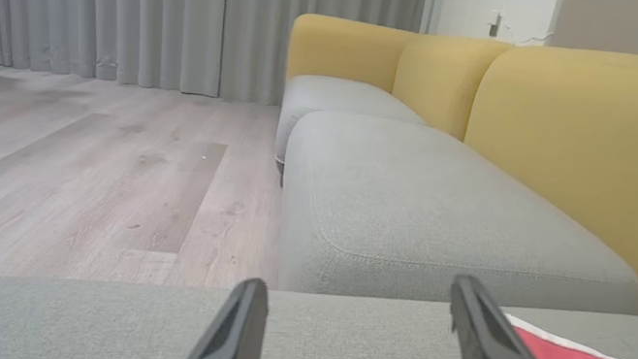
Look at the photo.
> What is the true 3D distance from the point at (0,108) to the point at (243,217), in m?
1.67 m
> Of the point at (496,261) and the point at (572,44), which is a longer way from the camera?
the point at (572,44)
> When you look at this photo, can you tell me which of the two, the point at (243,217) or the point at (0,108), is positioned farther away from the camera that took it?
the point at (0,108)
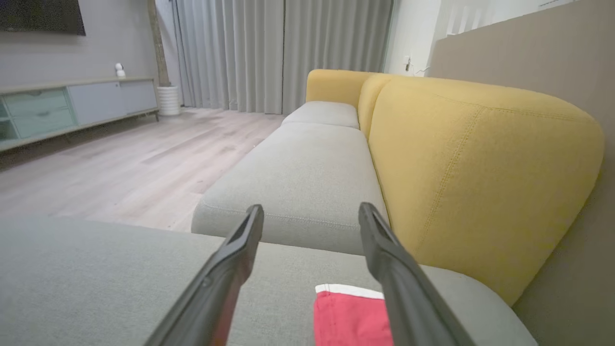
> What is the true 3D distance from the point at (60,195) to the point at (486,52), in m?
2.15 m
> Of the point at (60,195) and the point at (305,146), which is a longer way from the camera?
the point at (60,195)
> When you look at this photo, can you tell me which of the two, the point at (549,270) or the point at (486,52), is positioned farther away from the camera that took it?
the point at (486,52)
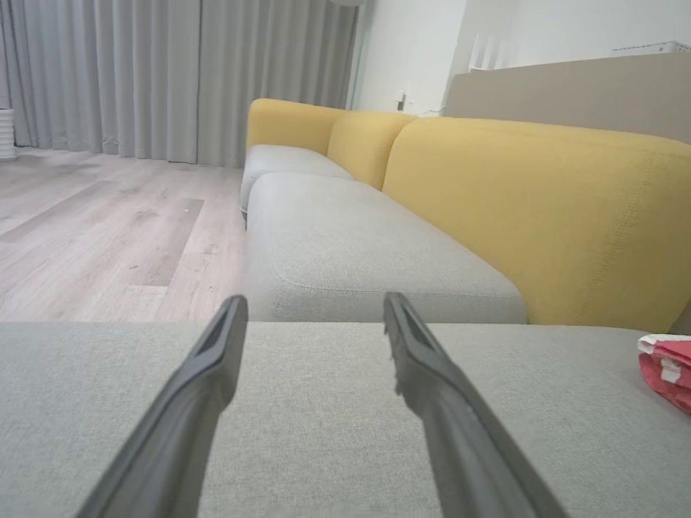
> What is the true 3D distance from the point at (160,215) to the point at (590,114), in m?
1.87 m
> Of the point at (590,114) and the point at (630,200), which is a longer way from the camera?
the point at (590,114)
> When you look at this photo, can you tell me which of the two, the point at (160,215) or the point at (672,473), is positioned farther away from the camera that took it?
the point at (160,215)
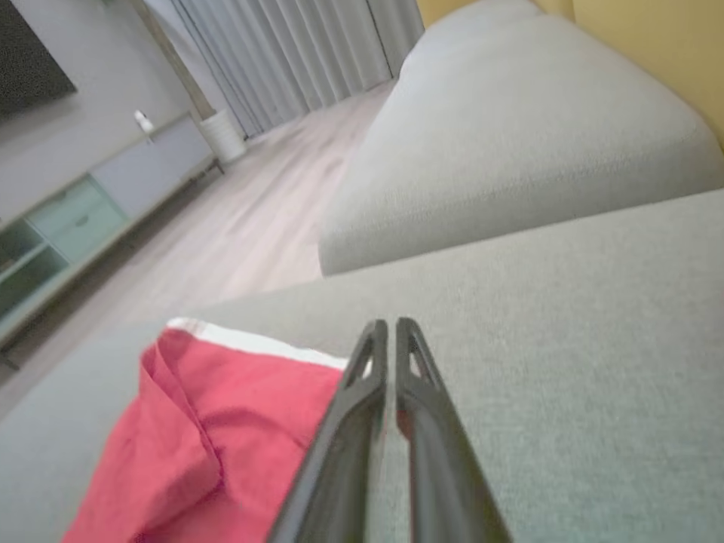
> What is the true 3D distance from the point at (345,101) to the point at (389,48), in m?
0.57 m
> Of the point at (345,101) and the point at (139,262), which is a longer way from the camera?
the point at (345,101)
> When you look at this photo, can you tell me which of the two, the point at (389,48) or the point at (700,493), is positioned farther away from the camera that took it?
the point at (389,48)
